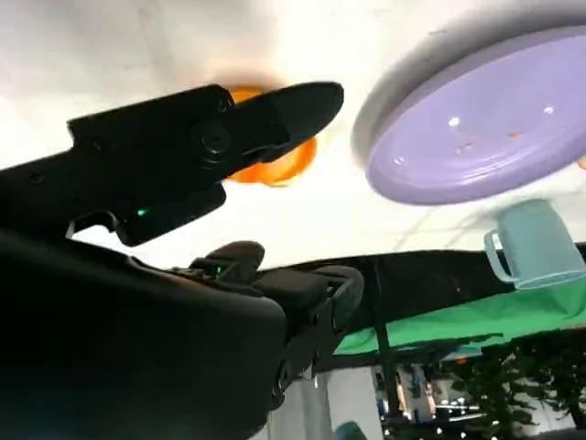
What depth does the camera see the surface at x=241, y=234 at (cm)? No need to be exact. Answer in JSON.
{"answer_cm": 43}
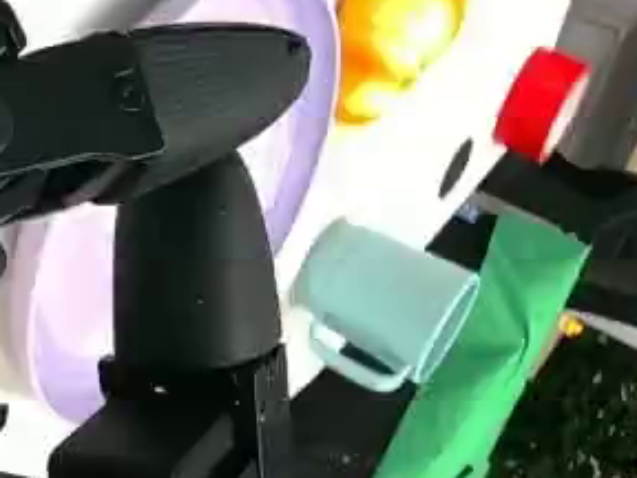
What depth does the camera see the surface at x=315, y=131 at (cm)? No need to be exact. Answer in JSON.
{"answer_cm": 42}
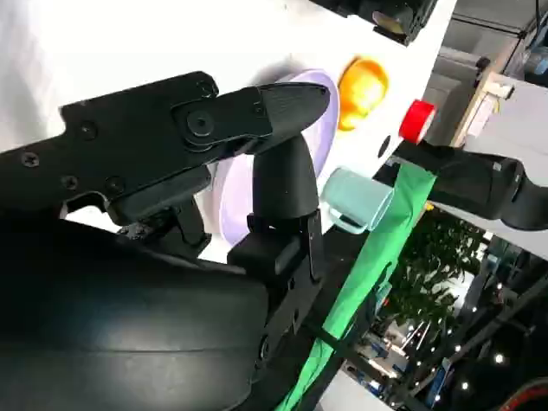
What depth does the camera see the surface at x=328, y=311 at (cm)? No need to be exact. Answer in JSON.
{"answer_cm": 90}
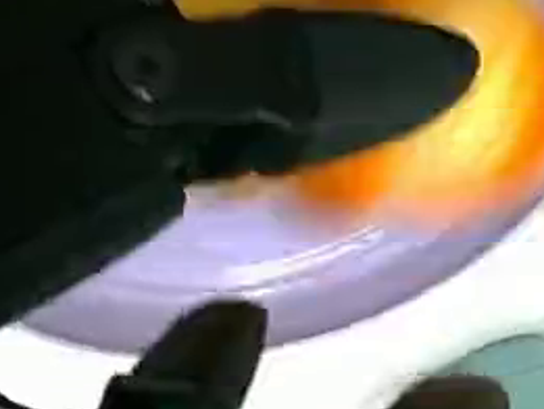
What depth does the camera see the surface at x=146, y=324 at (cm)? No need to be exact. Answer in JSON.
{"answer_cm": 27}
